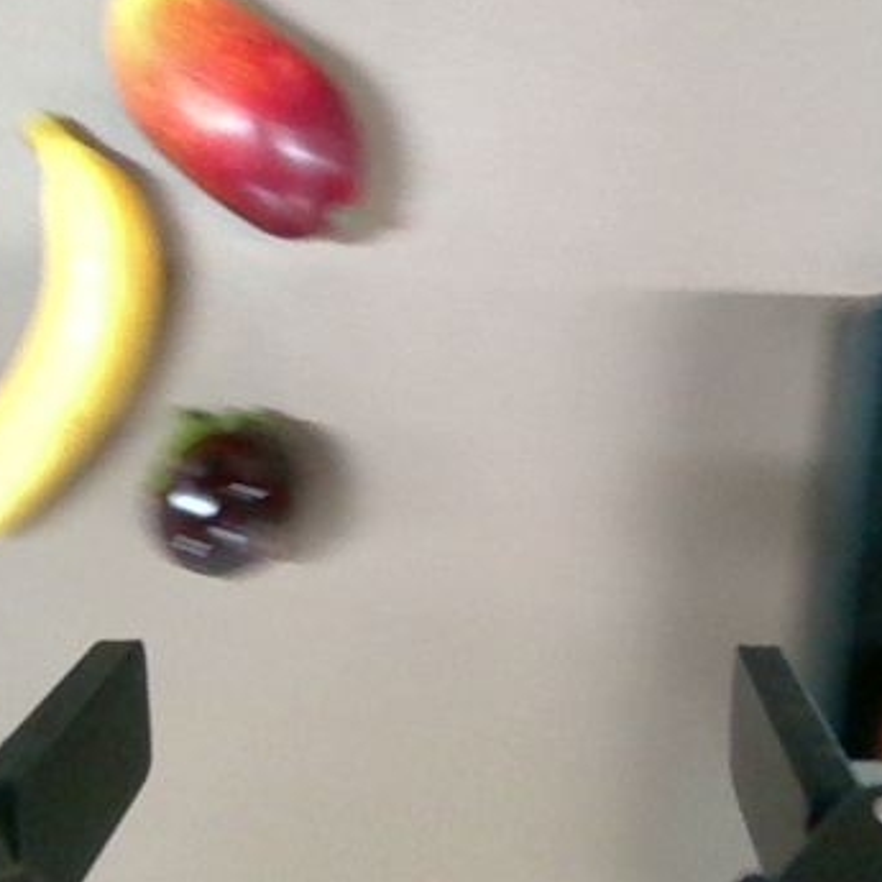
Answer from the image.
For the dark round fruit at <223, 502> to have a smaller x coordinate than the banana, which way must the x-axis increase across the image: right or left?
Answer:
Left
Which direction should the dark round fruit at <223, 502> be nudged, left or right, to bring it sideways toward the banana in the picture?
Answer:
Left
